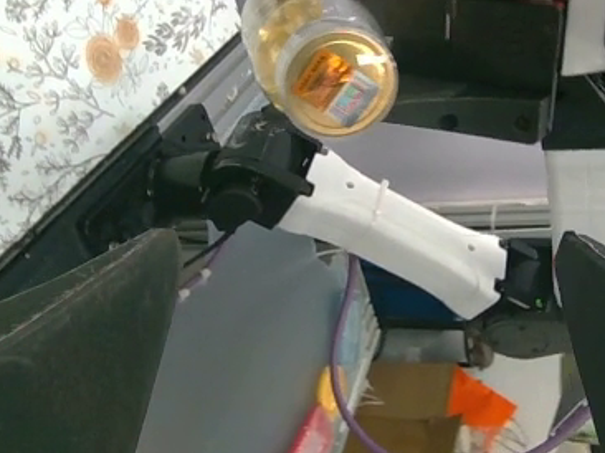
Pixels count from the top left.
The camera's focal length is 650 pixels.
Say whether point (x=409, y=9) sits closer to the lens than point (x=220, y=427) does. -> Yes.
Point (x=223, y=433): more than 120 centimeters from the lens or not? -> No.
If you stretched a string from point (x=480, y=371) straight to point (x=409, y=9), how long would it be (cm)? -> 245.7 centimeters.
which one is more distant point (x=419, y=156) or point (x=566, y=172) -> Point (x=419, y=156).
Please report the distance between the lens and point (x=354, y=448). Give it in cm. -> 226.8 centimeters.
